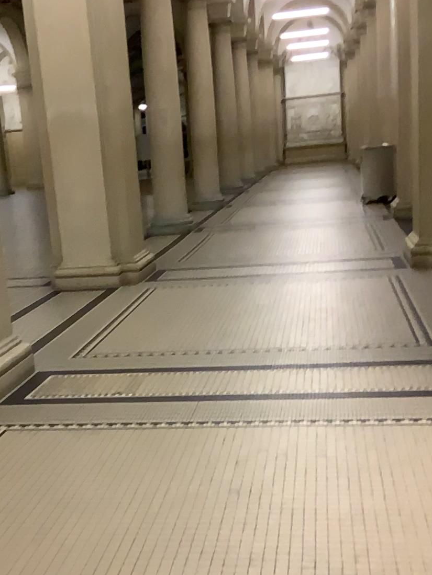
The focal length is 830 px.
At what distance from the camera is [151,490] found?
11.2ft

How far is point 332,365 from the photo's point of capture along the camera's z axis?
4905 millimetres

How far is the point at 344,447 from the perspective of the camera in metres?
3.75

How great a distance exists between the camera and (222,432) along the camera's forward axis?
4089mm

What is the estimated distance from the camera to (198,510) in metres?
3.20

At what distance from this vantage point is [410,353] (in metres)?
4.98

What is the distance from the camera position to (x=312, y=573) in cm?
267

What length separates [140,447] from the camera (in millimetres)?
3945
